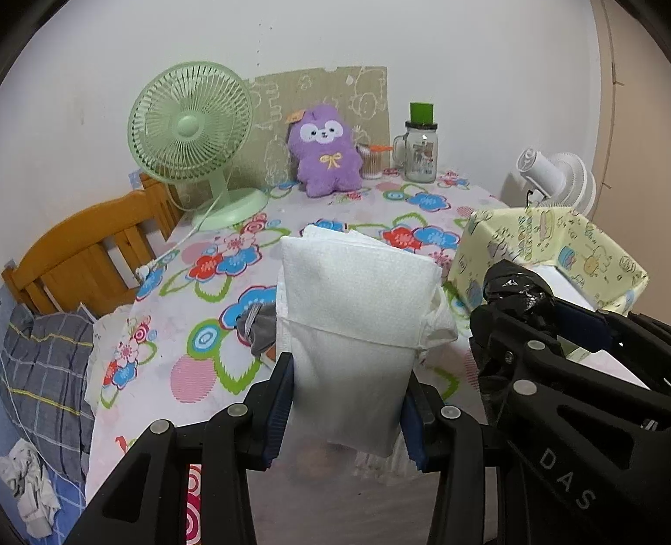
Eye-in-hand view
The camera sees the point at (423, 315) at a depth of 3 in.
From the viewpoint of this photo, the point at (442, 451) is 2 in away.
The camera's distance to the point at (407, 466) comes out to 6 in.
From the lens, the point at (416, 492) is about 5 in away.
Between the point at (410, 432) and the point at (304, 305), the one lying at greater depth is the point at (304, 305).
